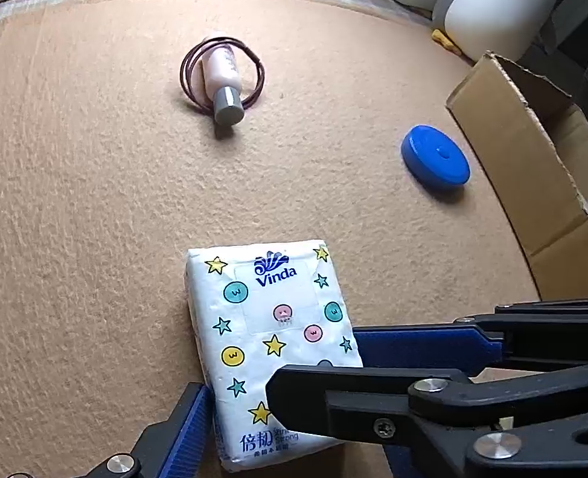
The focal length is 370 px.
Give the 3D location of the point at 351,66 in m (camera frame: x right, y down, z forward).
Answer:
(0.044, -0.138, 0.271)

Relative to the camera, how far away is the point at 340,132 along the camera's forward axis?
0.740 feet

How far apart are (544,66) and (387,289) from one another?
77.2 cm

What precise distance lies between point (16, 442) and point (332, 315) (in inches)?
5.19

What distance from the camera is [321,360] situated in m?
0.119

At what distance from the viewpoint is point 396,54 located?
1.023 feet

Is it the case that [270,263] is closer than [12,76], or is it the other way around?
[270,263]

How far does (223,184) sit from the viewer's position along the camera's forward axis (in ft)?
0.587

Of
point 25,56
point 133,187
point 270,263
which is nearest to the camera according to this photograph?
point 270,263

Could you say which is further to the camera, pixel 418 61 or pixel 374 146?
pixel 418 61

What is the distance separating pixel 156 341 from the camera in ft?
0.441

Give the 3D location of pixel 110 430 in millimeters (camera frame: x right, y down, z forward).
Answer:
(-68, 68, 112)

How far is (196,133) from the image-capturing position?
0.189 m

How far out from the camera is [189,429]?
0.292 ft

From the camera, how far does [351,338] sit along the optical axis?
126mm

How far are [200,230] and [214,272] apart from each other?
0.048m

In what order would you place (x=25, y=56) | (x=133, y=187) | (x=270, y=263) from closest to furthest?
(x=270, y=263)
(x=133, y=187)
(x=25, y=56)

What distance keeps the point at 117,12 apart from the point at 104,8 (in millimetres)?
16

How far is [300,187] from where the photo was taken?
7.59 inches

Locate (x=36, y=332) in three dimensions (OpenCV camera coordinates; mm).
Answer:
(-102, 33, 119)

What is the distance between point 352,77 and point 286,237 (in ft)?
0.519

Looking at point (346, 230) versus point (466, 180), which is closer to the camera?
point (346, 230)
